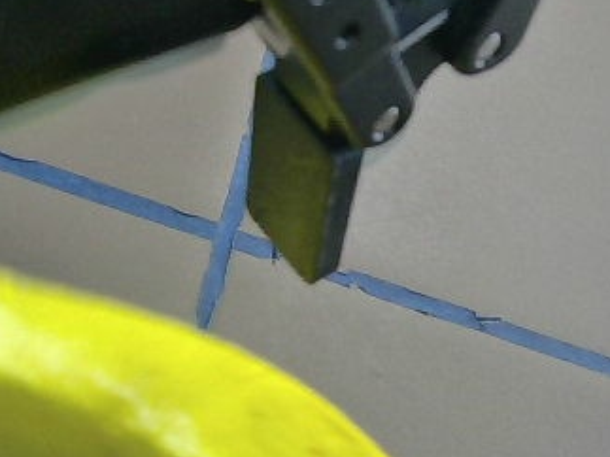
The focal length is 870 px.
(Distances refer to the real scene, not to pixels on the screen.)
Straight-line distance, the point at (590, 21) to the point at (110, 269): 352 millimetres.
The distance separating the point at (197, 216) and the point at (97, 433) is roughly 229 millimetres.
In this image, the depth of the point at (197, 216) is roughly 387 millimetres.
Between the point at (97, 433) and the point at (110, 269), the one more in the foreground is the point at (97, 433).
